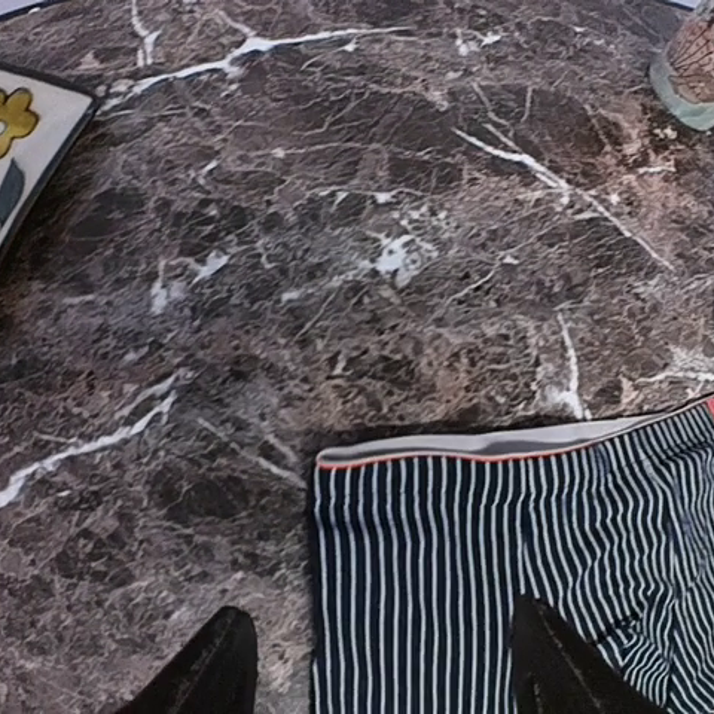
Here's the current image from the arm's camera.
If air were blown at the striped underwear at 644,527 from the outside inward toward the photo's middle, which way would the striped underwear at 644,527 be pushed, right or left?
Left
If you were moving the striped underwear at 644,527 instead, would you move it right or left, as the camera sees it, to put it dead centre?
Left
